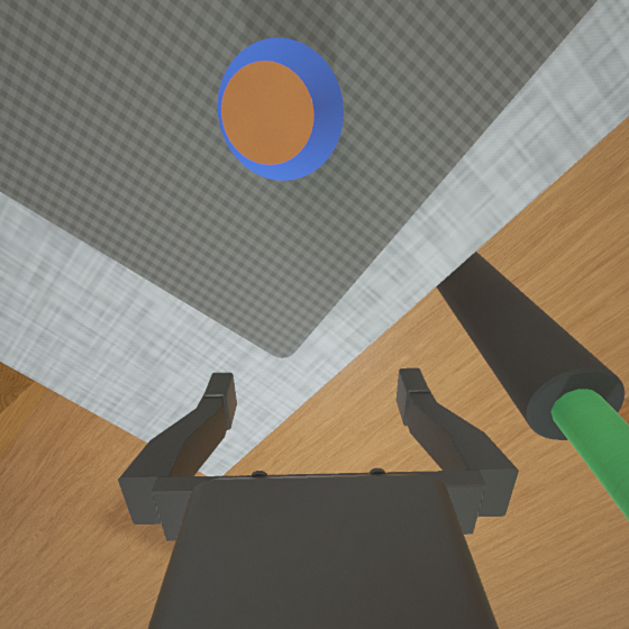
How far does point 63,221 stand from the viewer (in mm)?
307

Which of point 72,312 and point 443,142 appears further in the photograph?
point 72,312

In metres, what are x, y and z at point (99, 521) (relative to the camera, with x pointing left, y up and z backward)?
(0.934, -0.900, -1.669)

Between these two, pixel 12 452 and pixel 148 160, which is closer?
pixel 148 160

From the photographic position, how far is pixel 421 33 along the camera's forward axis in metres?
0.247

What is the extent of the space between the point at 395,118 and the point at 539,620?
2726 millimetres

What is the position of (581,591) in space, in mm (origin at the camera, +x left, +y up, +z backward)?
(-1314, -1364, -1893)

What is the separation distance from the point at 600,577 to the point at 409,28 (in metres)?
2.513

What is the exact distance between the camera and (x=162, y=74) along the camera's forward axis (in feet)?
0.850

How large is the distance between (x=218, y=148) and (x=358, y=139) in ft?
0.335

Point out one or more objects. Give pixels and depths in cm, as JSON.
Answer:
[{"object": "bottle", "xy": [280, 109], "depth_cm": 12.4}]

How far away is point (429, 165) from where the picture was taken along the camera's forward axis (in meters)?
0.285

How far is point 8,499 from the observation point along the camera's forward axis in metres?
1.604

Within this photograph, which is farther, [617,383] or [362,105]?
[617,383]

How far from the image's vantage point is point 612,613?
198.9cm

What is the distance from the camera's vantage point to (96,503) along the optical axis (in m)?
1.613

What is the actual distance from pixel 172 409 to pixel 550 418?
0.378m

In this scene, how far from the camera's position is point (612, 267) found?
1.106 metres
